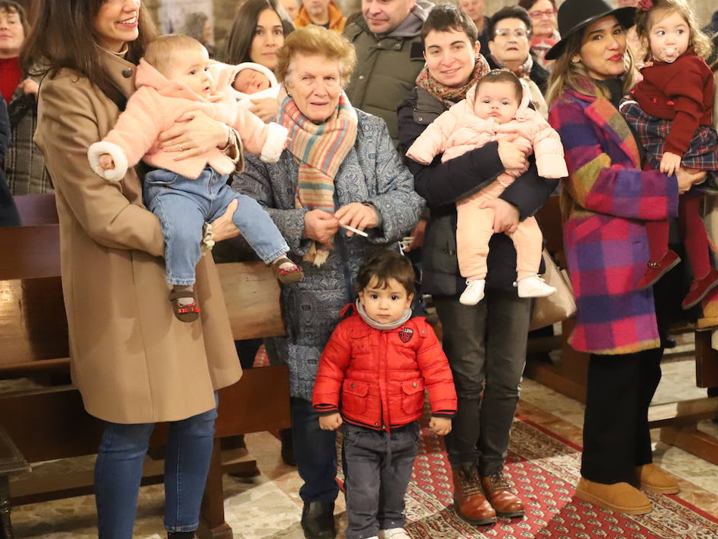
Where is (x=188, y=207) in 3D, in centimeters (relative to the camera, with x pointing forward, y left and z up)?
(282, 44, 16)

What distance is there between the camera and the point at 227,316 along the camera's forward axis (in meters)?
3.07

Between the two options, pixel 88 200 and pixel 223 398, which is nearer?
pixel 88 200

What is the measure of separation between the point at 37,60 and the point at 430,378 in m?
1.45

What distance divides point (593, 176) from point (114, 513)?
1767 millimetres

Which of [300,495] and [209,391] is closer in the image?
[209,391]

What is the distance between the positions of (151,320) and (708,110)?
1.92m

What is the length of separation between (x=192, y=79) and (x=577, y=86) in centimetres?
131

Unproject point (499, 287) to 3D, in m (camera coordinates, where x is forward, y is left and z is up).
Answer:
(3.46, -0.46, -0.06)

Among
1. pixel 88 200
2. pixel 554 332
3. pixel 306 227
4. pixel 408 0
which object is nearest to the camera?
pixel 88 200

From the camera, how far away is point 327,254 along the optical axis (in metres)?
3.35

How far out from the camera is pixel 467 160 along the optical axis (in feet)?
10.9

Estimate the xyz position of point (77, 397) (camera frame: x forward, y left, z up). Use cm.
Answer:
(326, 84, -38)

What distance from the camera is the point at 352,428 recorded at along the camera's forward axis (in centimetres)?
330

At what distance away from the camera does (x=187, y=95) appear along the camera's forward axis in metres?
2.81

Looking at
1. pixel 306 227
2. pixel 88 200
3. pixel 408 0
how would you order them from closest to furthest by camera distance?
pixel 88 200, pixel 306 227, pixel 408 0

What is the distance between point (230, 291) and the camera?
11.2 ft

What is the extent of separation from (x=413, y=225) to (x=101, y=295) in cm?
104

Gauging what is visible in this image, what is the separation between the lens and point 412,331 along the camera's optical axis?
3.29 metres

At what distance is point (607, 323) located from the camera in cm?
346

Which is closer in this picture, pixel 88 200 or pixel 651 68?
pixel 88 200

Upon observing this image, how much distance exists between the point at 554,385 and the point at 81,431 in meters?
2.53

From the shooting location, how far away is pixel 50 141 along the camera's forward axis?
2.77 meters
